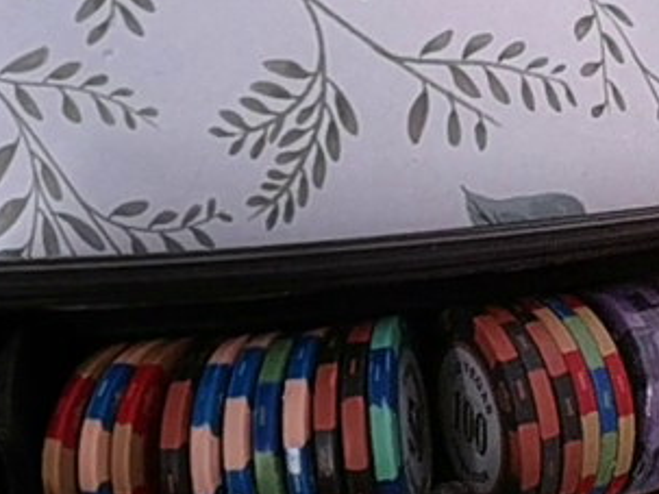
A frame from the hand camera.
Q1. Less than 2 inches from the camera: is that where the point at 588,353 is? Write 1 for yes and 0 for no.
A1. 0

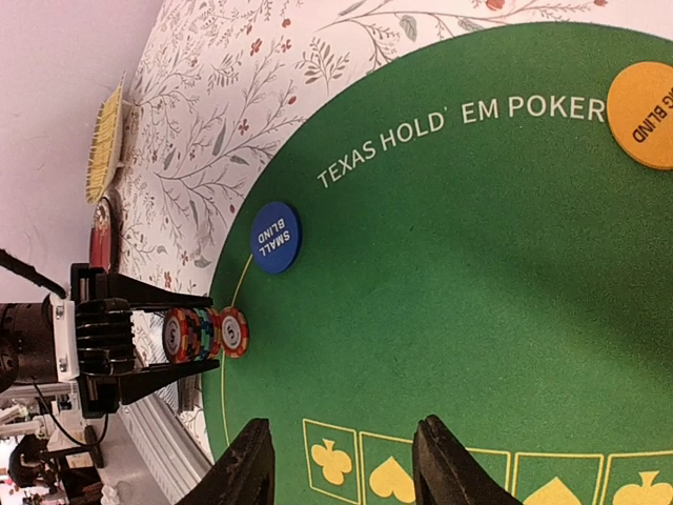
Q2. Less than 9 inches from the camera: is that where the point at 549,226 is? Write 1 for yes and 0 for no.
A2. 1

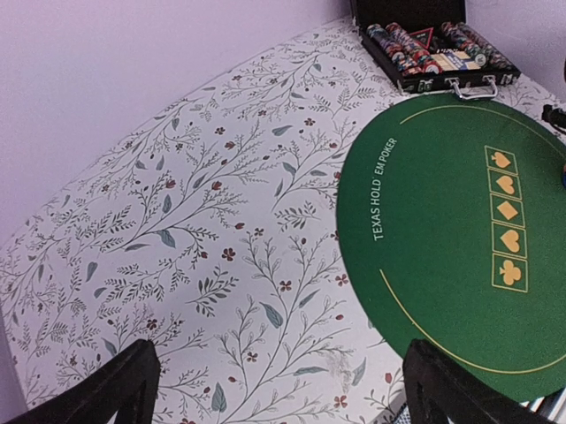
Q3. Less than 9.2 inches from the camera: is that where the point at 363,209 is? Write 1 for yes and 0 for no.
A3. 0

